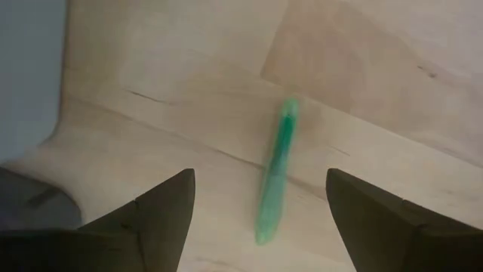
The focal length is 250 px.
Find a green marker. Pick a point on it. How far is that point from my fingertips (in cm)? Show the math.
Where the fingertips would meet: at (263, 179), depth ≈ 10.9 cm
Green marker: at (275, 175), depth ≈ 14.4 cm
Ahead = object depth - fingertip depth = 14.4 - 10.9 = 3.5 cm
Right of the fingertips ≈ 1.0 cm
Down from the fingertips ≈ 0.4 cm
Total distance = sqrt(ahead^2 + right^2 + down^2) = sqrt(3.5^2 + 1.0^2 + 0.4^2) = 3.7 cm
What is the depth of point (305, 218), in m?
0.156
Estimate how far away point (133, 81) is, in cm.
13.1
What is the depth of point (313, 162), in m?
0.144
